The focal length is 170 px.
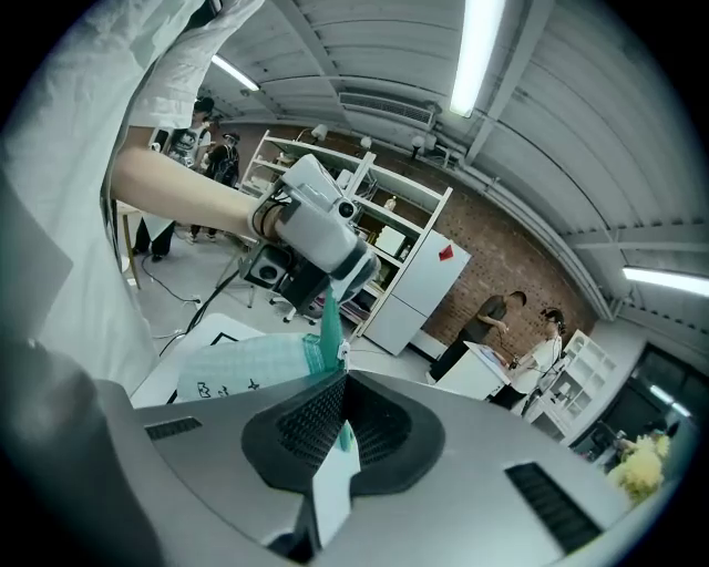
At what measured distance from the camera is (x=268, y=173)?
2500 millimetres

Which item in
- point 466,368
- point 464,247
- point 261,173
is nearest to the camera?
point 466,368

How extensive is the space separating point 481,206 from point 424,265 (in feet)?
4.58

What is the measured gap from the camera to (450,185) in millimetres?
1954

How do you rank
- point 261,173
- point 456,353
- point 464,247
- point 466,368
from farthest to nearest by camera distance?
1. point 261,173
2. point 464,247
3. point 456,353
4. point 466,368

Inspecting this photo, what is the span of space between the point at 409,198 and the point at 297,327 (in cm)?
216.9

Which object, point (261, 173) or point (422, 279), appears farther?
point (261, 173)

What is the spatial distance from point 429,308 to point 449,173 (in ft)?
6.19

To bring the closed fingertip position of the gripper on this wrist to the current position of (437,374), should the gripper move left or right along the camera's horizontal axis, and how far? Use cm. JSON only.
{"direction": "right", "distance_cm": 111.3}

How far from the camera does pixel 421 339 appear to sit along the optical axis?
2.38m

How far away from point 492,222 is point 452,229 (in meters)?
0.63

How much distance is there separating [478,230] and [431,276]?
1.16 meters

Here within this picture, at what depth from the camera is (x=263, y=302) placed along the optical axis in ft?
5.89

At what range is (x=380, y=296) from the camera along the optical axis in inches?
73.69

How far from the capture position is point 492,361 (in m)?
1.39

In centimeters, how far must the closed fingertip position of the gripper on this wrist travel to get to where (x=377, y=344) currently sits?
214.1

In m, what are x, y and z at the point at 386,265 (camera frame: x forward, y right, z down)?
(2.049, 0.456, -0.298)

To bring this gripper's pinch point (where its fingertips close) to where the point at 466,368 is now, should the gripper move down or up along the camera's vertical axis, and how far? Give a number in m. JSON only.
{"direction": "down", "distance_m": 0.743}

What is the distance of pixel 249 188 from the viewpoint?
242.8cm

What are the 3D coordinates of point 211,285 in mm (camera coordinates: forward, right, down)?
(1613, -1602, -46)

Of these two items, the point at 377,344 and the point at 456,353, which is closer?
the point at 456,353

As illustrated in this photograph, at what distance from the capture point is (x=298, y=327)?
69.15 inches

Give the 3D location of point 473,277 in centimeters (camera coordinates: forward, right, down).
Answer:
(206.6, 176.9, -16.7)

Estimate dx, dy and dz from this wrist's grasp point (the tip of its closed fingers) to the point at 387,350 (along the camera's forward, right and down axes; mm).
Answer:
(1954, 492, 741)

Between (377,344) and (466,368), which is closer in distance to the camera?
(466,368)

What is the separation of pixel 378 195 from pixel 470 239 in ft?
4.84

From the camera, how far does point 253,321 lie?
1492mm
